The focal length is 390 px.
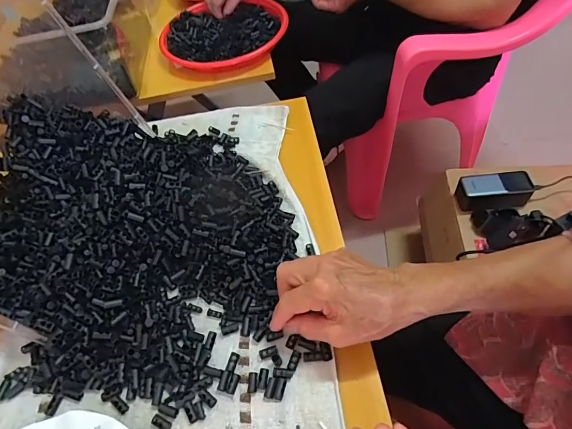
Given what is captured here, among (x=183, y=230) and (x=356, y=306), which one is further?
(x=183, y=230)

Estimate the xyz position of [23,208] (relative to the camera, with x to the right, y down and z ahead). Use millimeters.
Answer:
(-328, -7, 483)

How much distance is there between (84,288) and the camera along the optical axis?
0.411 meters

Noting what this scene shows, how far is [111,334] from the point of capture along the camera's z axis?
0.403m

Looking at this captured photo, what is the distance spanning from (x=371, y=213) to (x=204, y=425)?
738 mm

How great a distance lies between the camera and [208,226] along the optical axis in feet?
1.483

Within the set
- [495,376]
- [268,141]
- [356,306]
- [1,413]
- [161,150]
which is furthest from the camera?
[268,141]

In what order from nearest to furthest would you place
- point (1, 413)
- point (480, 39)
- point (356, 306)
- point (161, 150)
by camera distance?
point (356, 306) → point (1, 413) → point (161, 150) → point (480, 39)

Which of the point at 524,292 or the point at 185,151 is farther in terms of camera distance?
the point at 185,151

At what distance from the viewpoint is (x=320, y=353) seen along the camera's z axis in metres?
0.388

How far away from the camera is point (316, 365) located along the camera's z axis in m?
0.384

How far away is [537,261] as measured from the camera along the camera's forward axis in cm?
35.5

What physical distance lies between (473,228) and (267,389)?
1.818 feet

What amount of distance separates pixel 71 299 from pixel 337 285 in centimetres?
27.6

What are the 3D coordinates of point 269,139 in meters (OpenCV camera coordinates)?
(-0.025, -0.110, 0.571)

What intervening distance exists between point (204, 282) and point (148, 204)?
110 millimetres

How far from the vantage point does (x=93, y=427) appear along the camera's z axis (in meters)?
0.357

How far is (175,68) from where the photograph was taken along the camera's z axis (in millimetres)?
694

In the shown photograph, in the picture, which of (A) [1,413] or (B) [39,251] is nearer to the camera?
(A) [1,413]

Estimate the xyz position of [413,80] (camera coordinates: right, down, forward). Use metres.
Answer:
(0.243, -0.256, 0.735)

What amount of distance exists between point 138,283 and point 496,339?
41.2 centimetres

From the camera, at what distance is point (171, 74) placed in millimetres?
696

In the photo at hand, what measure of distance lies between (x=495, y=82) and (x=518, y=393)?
27.13 inches
